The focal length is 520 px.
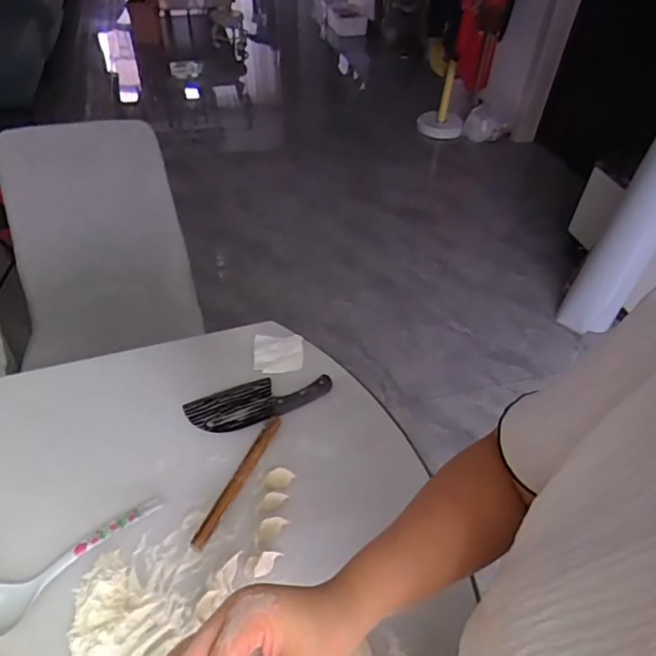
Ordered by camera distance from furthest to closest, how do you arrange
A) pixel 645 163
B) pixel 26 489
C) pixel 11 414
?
pixel 645 163
pixel 11 414
pixel 26 489

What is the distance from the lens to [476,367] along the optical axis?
2.10 m

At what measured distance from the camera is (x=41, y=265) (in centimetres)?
145.2

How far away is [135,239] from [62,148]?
28.7cm

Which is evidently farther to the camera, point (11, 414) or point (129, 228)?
point (129, 228)

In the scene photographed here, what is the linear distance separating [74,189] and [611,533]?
4.856 feet

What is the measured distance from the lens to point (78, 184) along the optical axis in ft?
4.60

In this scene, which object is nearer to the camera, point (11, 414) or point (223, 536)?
point (223, 536)

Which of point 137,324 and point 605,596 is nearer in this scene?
point 605,596

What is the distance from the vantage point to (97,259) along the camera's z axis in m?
1.46

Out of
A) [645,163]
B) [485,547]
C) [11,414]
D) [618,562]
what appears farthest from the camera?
[645,163]

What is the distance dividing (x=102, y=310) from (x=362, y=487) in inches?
42.50

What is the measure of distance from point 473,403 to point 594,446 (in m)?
1.72

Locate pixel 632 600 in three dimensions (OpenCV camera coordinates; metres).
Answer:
(0.142, 0.127, 0.242)

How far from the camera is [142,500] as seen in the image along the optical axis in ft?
2.55

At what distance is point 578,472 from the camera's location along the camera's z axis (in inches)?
12.16

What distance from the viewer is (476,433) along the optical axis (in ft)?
6.13

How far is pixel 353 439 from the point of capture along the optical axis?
87.8cm

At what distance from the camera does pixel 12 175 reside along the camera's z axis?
1.32 metres

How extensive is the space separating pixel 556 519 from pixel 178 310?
1.34 meters

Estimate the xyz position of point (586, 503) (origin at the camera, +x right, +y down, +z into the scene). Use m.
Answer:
(0.149, 0.101, 0.301)

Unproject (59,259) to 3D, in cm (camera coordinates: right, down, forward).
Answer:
(-74.7, -19.2, 145.1)

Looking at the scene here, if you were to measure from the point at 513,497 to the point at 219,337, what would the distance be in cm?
71.5
